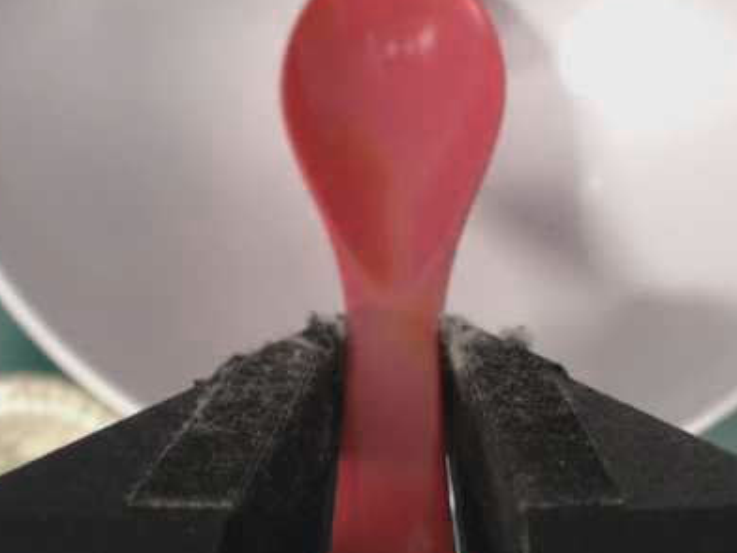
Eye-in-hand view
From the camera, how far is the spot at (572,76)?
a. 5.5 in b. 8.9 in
b.
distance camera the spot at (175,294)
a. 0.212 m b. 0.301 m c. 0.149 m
a.
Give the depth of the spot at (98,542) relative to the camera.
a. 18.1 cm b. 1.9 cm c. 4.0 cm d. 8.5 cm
d.
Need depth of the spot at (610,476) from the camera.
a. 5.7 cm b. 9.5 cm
b.
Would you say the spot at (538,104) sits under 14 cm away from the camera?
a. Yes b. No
b.
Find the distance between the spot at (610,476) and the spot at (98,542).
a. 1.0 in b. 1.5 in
b.
